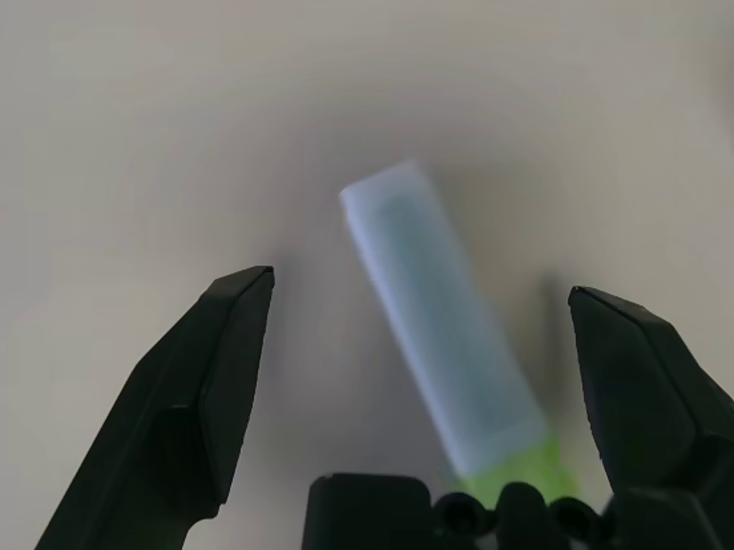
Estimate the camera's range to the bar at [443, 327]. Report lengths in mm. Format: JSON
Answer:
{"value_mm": 128}
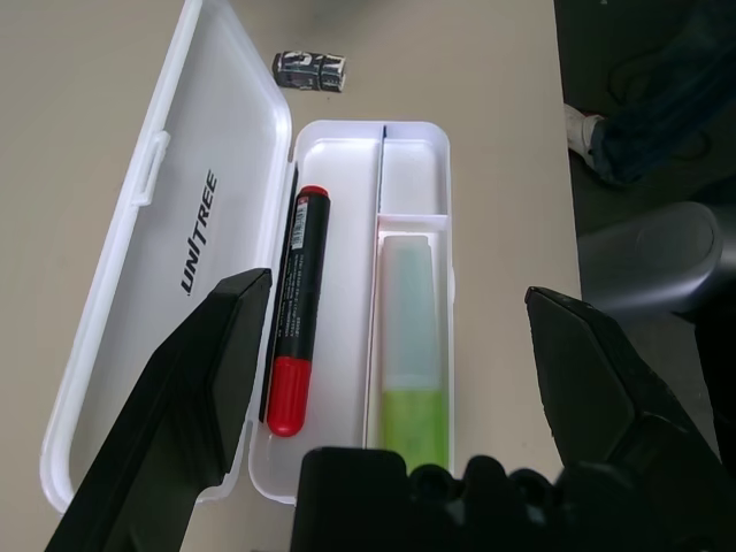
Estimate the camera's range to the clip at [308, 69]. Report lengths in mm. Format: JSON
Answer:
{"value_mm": 285}
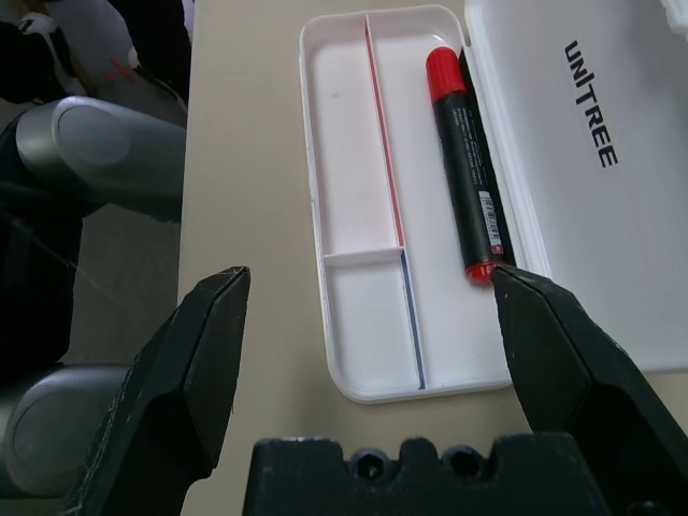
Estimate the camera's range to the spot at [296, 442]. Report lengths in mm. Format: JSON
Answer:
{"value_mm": 63}
